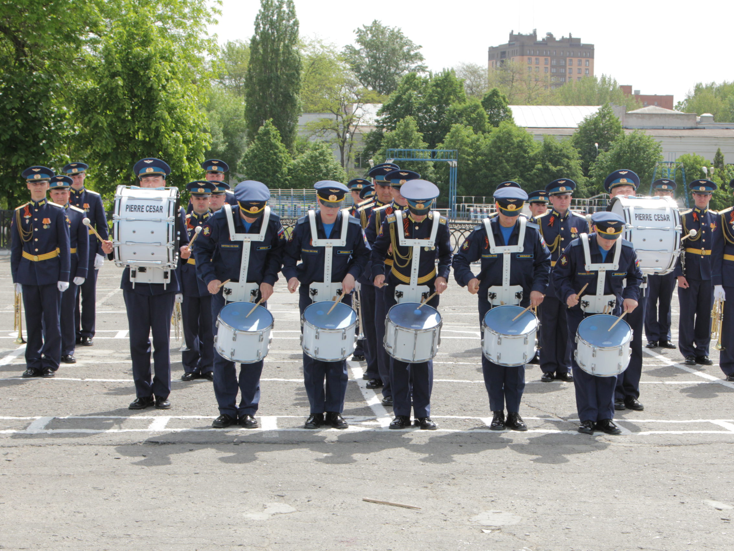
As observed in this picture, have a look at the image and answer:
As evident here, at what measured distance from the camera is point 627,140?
55617 mm

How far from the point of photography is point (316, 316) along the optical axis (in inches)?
259

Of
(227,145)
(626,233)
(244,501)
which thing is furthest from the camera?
(227,145)

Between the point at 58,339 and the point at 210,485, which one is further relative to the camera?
the point at 58,339

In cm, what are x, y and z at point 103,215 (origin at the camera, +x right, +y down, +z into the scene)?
(-351, -79, 1059)

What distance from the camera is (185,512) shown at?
4898 mm

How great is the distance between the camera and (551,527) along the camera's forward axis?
15.6 feet

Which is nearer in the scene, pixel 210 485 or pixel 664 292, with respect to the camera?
pixel 210 485

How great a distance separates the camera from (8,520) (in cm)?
476

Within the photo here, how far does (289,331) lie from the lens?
40.1 feet

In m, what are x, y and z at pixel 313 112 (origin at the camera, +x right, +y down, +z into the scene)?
(-4.96, -15.18, 73.67)

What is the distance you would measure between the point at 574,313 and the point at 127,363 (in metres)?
5.44

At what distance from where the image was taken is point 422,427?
6933mm

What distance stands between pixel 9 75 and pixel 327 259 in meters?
22.4

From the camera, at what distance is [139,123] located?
26.5 metres

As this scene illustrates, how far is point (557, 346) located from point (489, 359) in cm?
286

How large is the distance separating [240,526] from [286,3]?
62277 mm

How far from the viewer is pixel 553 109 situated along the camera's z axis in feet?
260

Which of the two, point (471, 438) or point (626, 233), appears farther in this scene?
point (626, 233)

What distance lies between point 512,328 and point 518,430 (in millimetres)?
972

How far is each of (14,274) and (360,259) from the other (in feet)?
14.9

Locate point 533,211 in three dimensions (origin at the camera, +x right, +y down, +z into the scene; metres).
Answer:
(2.17, -0.83, 10.23)

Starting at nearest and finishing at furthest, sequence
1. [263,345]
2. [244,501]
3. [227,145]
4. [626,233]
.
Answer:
[244,501] → [263,345] → [626,233] → [227,145]
